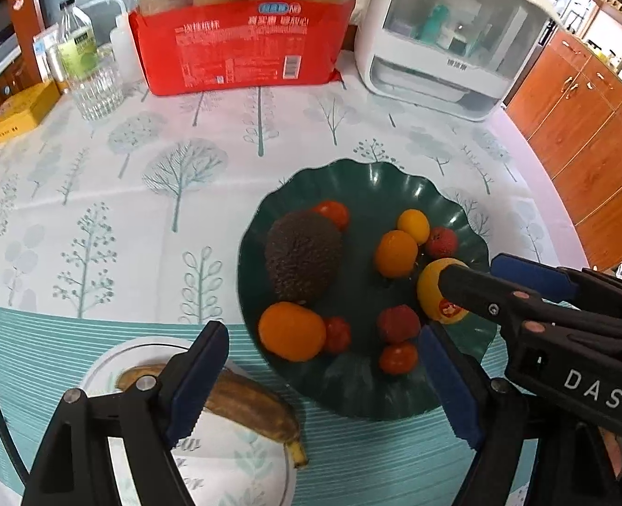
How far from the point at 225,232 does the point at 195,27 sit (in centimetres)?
25.6

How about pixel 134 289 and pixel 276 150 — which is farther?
pixel 276 150

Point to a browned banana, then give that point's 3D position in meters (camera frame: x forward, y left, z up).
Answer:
(252, 405), at (0.170, 0.040, -0.102)

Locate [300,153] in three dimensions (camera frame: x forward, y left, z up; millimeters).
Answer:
(313, 13, 113)

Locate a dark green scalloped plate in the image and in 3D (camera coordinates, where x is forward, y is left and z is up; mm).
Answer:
(368, 181), at (281, -58, 73)

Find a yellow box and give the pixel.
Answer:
(19, 114)

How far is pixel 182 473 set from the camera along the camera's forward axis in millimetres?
161

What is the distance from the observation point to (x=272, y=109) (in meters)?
0.345

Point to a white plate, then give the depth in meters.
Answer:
(238,484), 0.165 meters

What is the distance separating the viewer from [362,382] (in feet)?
0.669

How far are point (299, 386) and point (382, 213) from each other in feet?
0.588

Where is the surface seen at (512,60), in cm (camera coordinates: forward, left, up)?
(28.3, -30.8, 29.7)

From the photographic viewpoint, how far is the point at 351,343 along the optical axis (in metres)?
0.221

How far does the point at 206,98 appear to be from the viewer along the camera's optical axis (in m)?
0.344

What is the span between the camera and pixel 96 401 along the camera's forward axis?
65 millimetres

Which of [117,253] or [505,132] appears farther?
[505,132]

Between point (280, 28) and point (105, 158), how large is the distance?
27.2 cm

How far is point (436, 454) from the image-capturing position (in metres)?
0.190

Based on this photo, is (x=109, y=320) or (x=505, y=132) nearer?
(x=109, y=320)

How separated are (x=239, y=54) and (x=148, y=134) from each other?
0.157 metres

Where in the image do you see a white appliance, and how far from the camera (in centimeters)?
(447,42), 28.7 centimeters

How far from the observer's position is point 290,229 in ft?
0.664

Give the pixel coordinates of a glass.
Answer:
(96, 89)
